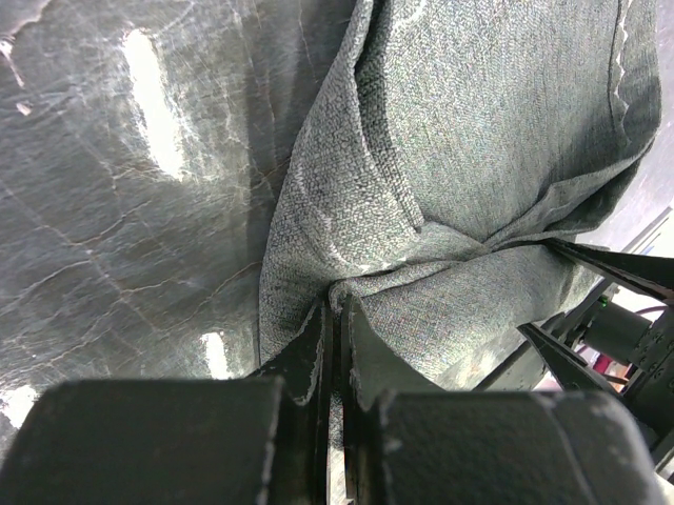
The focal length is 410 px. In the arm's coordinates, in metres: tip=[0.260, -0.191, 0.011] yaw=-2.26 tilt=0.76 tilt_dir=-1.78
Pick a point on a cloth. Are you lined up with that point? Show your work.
Cloth: at (476, 128)
Going straight down, the gripper lands at: (327, 297)
Error right in the image ~ 0.079 m
Error up in the image ~ 0.049 m
Image right, in the arm's axes = (cos(yaw), sin(yaw)) = (cos(-2.26), sin(-2.26)) = (-0.636, -0.772)
Image up, in the arm's axes = (-sin(yaw), cos(yaw)) = (0.772, -0.636)
Move = error right * image right + error up * image up = 0.079 * (-0.636, -0.772) + 0.049 * (0.772, -0.636) = (-0.012, -0.092) m
Goal = tip + move = (0.260, -0.191) + (-0.012, -0.092) = (0.248, -0.283) m
Length of the move = sqrt((-0.012)**2 + (-0.092)**2) = 0.093 m
Lined up (within 0.02 m)? 0.093 >= 0.02, so no
